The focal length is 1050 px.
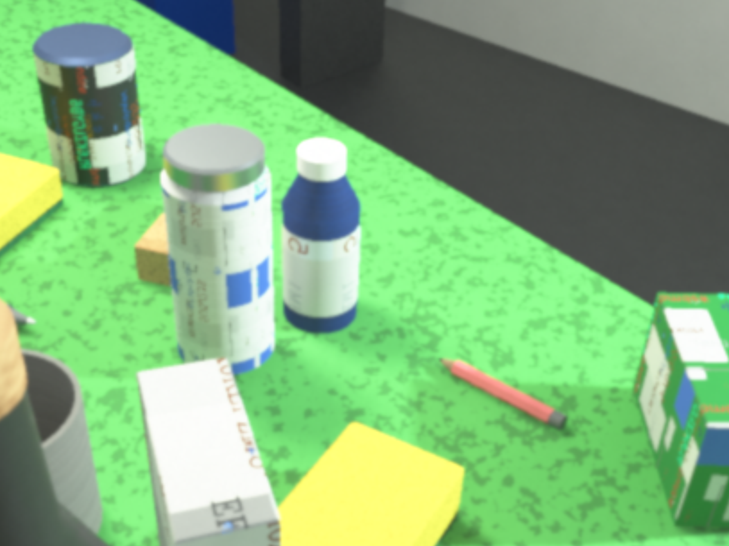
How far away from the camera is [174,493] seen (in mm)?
371

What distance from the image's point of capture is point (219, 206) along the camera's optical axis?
591 millimetres

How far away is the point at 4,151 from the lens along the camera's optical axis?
0.894 m

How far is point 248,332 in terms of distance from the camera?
0.650 metres

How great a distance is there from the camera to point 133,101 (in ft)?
2.732

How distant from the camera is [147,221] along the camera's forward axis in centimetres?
81.6

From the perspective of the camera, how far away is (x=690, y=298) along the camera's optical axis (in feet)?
2.051

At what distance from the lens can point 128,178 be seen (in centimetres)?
85.6

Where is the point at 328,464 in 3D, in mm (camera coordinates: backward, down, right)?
(-556, 103, -19)

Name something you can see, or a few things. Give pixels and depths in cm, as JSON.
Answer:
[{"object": "pencil", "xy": [506, 394], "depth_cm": 65.4}, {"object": "bottle", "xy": [321, 240], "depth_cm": 66.6}, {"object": "box", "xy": [726, 412], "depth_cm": 54.2}, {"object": "can", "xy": [90, 102], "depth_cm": 80.6}]
